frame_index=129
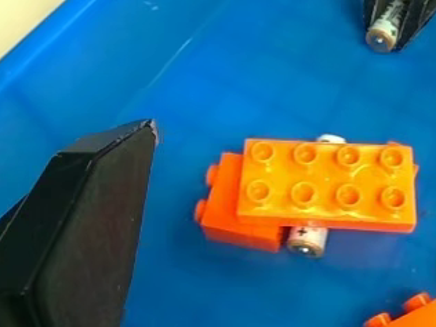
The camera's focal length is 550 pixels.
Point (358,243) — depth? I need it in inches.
Roughly 7.6 inches.
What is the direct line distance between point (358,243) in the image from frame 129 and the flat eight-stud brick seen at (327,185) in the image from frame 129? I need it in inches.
Roughly 1.1 inches.
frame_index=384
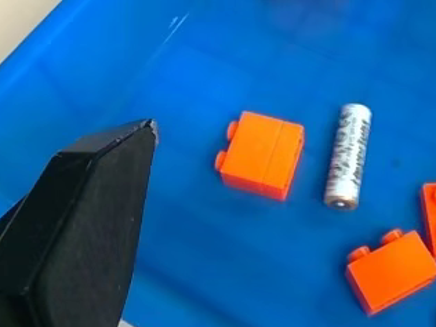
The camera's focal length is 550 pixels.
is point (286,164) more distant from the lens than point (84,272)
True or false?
True.
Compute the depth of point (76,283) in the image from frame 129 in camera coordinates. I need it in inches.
Roughly 2.8 inches.
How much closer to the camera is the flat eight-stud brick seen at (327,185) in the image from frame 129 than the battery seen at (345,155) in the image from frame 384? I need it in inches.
1.4 inches.
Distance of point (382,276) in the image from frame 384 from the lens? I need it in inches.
Roughly 7.7 inches.
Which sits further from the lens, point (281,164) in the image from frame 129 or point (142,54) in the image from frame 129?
Point (142,54) in the image from frame 129.
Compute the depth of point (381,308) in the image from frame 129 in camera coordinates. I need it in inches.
Roughly 7.2 inches.
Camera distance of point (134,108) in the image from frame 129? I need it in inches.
Roughly 9.3 inches.
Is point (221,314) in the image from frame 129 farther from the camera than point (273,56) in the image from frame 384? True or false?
False.
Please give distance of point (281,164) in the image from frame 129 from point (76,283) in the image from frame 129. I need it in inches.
Roughly 4.9 inches.
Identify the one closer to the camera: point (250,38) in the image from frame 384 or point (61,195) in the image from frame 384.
Point (61,195) in the image from frame 384.
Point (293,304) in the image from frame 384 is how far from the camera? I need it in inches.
Roughly 8.2 inches.
